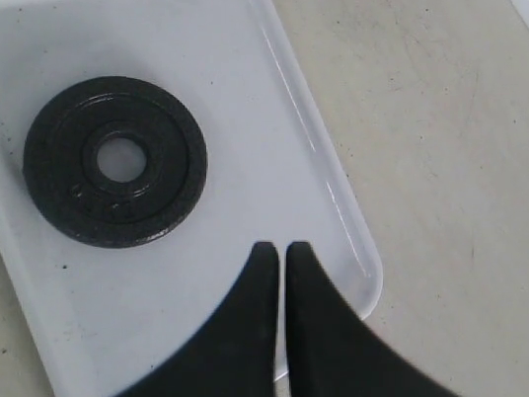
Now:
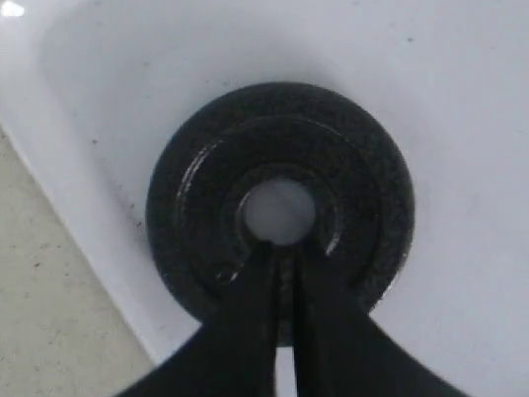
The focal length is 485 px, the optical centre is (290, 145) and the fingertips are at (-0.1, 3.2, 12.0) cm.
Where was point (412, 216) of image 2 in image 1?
[205, 169]
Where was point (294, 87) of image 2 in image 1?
[146, 82]
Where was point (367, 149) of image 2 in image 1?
[185, 123]
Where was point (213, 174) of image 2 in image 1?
[84, 120]
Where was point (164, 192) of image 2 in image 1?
[46, 122]
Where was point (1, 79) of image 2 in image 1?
out of view
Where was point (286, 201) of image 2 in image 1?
[125, 156]
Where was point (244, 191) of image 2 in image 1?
[101, 137]
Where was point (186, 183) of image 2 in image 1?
[63, 121]
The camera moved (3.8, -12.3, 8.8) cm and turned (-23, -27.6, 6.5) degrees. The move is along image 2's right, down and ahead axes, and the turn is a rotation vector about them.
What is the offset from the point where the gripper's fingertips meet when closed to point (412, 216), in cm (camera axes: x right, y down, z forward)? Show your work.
In image 1: (205, 169)
Lens distortion: small
Corrected for the turn = (205, 169) rotated by (23, 27.6, -6.5) degrees = (441, -44)
Shift in y = -44 - 216 = -260 px
Pixels from centre = -44 - 145 = -189 px
Depth = (focal length * move down - pixels from centre * move ahead) / shift = (485 * (-12.3) - (-189) * 8.8) / (-260) = (-5965.5 - (-1663.2)) / (-260) = -4302.3 / (-260) = 16.5 cm
Right of the camera = (x - centre x) * depth / focal length = (412 - 290) * 16.5 / 485 = 4.2 cm
Down from the camera = (y - centre y) * depth / focal length = (216 - 145) * 16.5 / 485 = 2.4 cm
From the fingertips = (right, down, depth) - fingertips = (4.2, 2.4, 16.5) - (-0.1, 3.2, 12.0) = (4.3, -0.8, 4.5) cm
Would the fingertips close on that exact spot? no
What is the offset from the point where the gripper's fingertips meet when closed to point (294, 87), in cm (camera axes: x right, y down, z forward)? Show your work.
In image 1: (146, 82)
Lens distortion: small
Corrected for the turn = (146, 82) rotated by (23, 27.6, -6.5) degrees = (365, -132)
Shift in y = -132 - 87 = -219 px
Pixels from centre = -132 - 145 = -277 px
Depth = (focal length * move down - pixels from centre * move ahead) / shift = (485 * (-12.3) - (-277) * 8.8) / (-219) = (-5965.5 - (-2437.6)) / (-219) = -3527.9 / (-219) = 16.1 cm
Right of the camera = (x - centre x) * depth / focal length = (294 - 290) * 16.1 / 485 = 0.1 cm
Down from the camera = (y - centre y) * depth / focal length = (87 - 145) * 16.1 / 485 = -1.9 cm
From the fingertips = (right, down, depth) - fingertips = (0.1, -1.9, 16.1) - (-0.1, 3.2, 12.0) = (0.2, -5.1, 4.1) cm
Would the fingertips close on that exact spot? no
